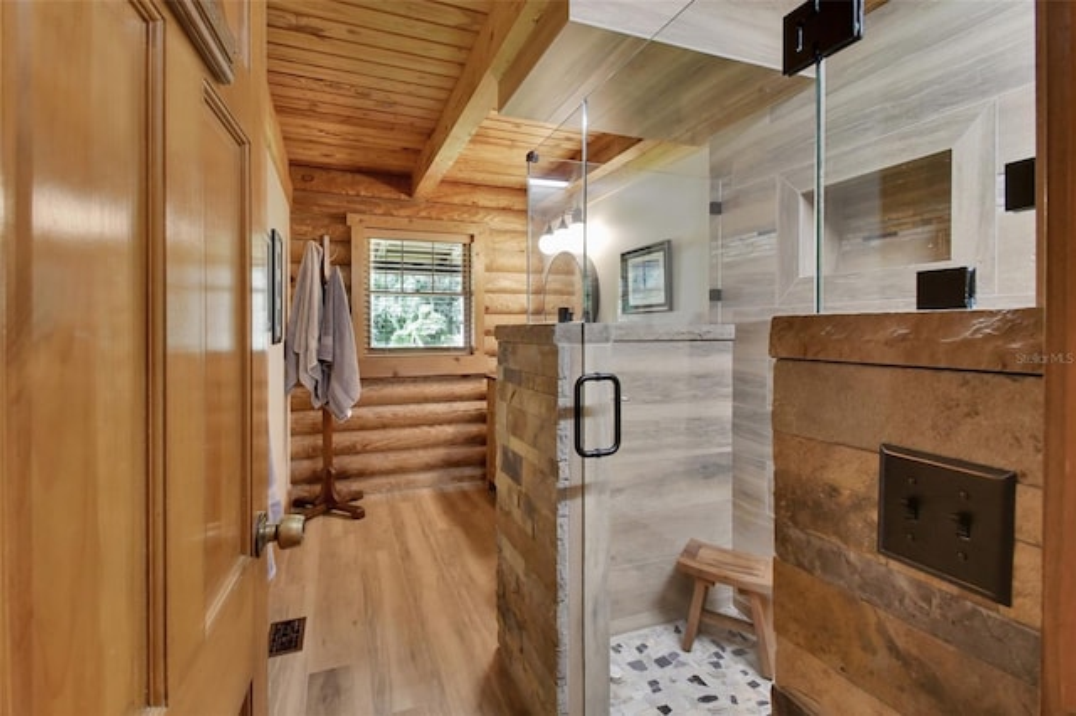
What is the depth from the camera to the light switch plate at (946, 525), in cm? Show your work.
Edges: (880, 445), (1009, 606)
Real size across the line of sight ≈ 20.5 cm
Size in the image = √((1009 - 880)² + (606 - 445)²) = 206 px
Focal length ≈ 500 px
Depth = focal length · real size / size in the image = 500 · 20.5 / 206 = 49.8 cm
